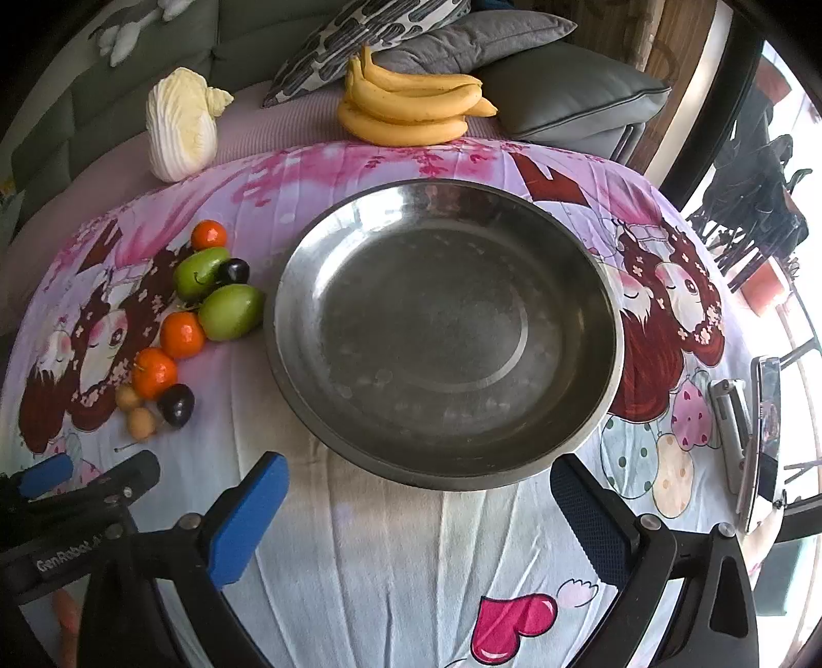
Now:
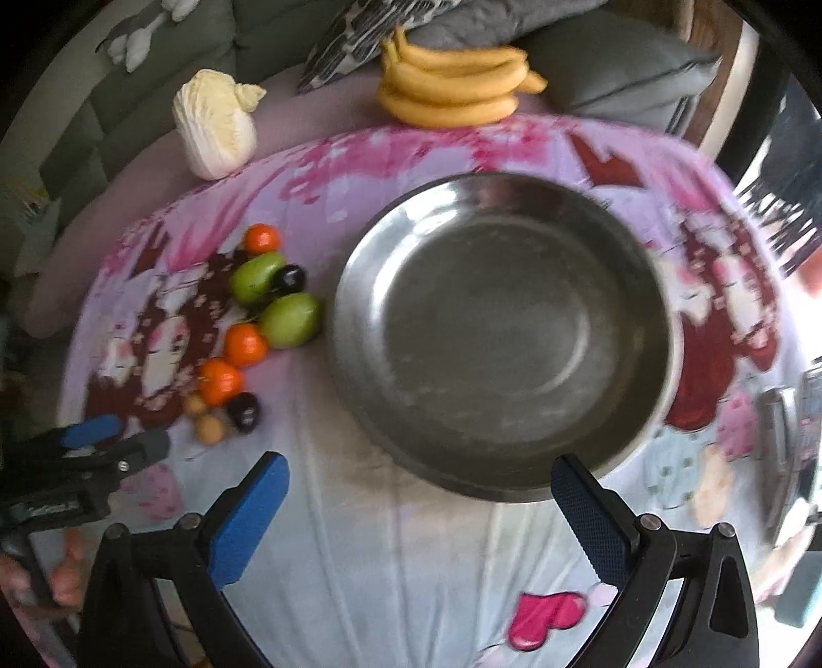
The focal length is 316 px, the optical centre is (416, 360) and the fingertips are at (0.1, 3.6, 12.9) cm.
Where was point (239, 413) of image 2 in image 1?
[171, 405]
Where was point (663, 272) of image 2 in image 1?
[606, 274]
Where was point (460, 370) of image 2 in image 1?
[400, 363]
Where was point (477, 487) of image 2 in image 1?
[422, 475]
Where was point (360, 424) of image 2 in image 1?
[298, 417]
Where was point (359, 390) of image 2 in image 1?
[297, 381]
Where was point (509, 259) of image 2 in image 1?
[452, 261]
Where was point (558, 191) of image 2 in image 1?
[502, 199]
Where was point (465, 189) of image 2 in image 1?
[411, 195]
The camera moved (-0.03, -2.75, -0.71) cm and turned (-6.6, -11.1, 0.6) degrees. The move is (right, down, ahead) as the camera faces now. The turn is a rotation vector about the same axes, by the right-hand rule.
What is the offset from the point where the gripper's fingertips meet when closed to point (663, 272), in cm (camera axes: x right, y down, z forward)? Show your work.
Same point in image 1: (606, 274)
Lens distortion: too large to triangulate
Depth by eye: about 19.9 cm
Right of the camera: about 20.9 cm
Down from the camera: about -7.5 cm
Offset = (right, down, depth) - fingertips = (20.9, -7.5, 19.9) - (0.1, 3.6, 12.9) = (20.8, -11.1, 7.0) cm
Between the fingers? no
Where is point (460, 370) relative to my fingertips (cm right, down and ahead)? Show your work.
Same point in image 1: (400, 363)
Lens distortion: small
Corrected for the turn = (400, 363) rotated by (6.6, 11.1, -0.6) degrees = (462, 326)
Disparity in y = 326 - 370 = -44 px
Pixels from centre = 326 - 360 = -34 px
Depth = (focal length * move down - pixels from centre * move ahead) / disparity = (316 * (-2.75) - (-34) * (-0.71)) / (-44) = (-869 - 24.14) / (-44) = -893.14 / (-44) = 20.3 cm
Right of the camera = (x - centre x) * depth / focal length = (460 - 416) * 20.3 / 316 = 2.8 cm
Down from the camera = (y - centre y) * depth / focal length = (370 - 360) * 20.3 / 316 = 0.6 cm
Offset = (right, down, depth) - fingertips = (2.8, 0.6, 20.3) - (0.1, 3.6, 12.9) = (2.7, -3.0, 7.4) cm
Between the fingers? no
